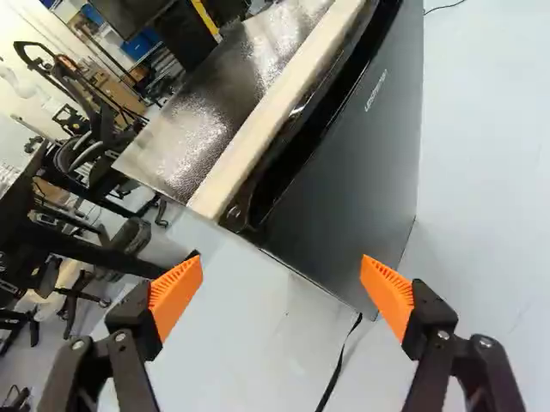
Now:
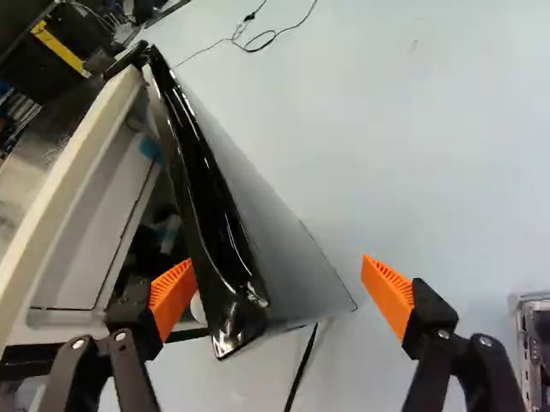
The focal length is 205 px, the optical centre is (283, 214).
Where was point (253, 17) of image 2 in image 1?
out of view
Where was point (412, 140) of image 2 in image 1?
out of view
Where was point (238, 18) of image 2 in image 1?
out of view
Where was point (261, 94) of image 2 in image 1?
hidden
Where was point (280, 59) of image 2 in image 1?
[426, 38]
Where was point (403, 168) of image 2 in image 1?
out of view
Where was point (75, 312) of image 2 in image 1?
hidden
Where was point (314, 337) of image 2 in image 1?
hidden
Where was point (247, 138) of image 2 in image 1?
hidden
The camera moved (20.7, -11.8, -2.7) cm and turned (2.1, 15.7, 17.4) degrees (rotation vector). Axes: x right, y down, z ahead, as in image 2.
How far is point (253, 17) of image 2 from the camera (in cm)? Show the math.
In image 1: out of view, so can't triangulate
Estimated depth: about 215.0 cm
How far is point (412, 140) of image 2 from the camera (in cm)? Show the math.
In image 1: out of view, so can't triangulate
Estimated depth: about 97.0 cm
